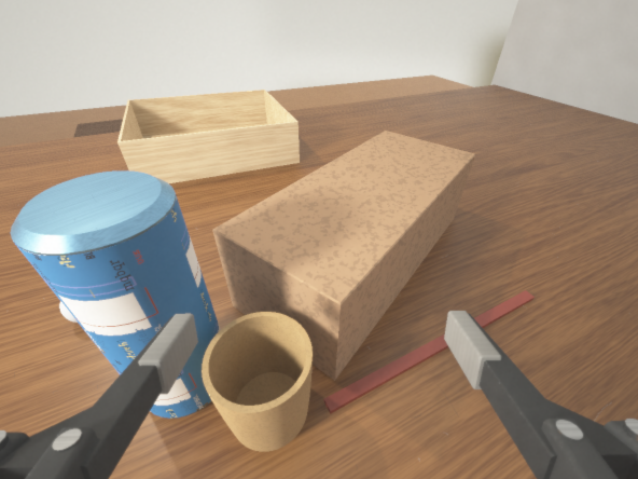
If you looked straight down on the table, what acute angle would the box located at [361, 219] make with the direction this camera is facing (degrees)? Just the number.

37

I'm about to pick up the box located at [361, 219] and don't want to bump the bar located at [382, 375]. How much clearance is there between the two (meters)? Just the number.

0.008

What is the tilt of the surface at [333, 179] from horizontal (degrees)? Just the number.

0

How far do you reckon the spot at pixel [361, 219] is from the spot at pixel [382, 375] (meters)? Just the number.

0.102

